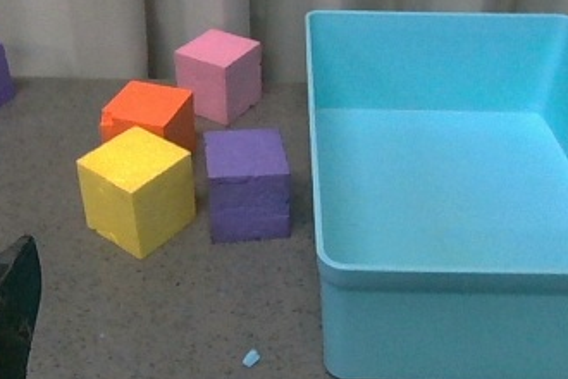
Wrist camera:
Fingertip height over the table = 10.8 inches
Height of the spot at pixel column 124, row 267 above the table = 0.0 inches
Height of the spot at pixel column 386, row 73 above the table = 1.6 inches
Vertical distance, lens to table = 13.5 inches
